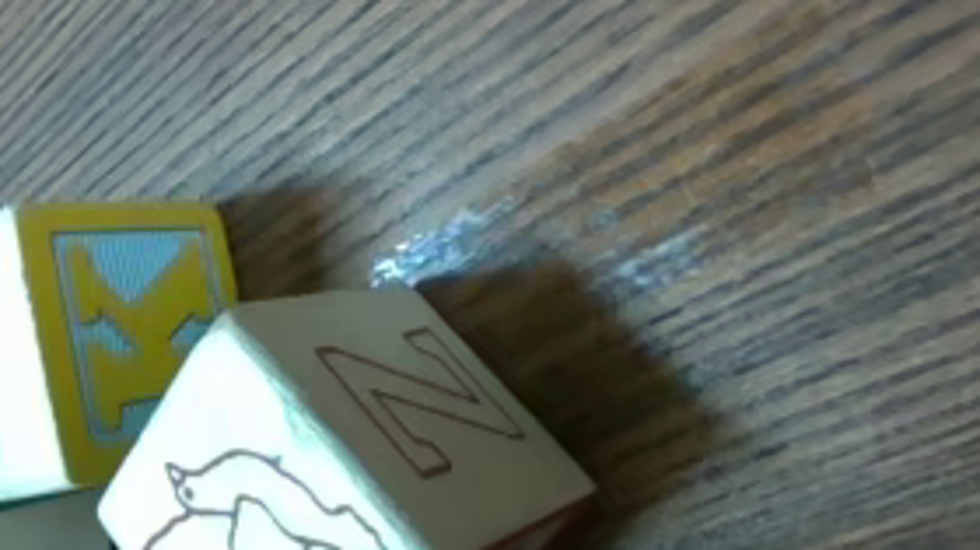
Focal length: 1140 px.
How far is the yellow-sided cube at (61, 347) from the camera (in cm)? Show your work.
True size ~ 2.9 cm
Edges: (37, 203), (86, 486)
Apparent size = sqrt((86 - 37)**2 + (486 - 203)**2) = 287 px
Depth = focal length * true size / apparent size = 1140 * 2.9 / 287 = 11.5 cm
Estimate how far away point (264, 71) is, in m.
0.132
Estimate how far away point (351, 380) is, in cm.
10.2
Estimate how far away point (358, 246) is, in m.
0.127
